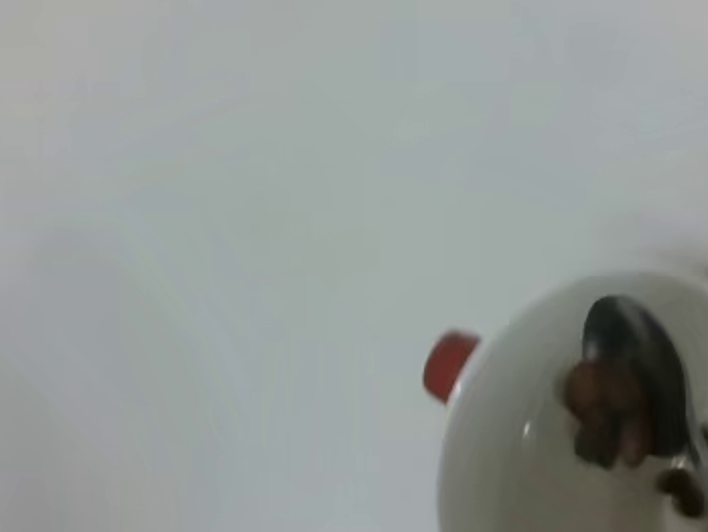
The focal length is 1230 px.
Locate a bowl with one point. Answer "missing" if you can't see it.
(538, 522)

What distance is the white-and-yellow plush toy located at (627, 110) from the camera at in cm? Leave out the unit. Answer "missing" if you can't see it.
missing

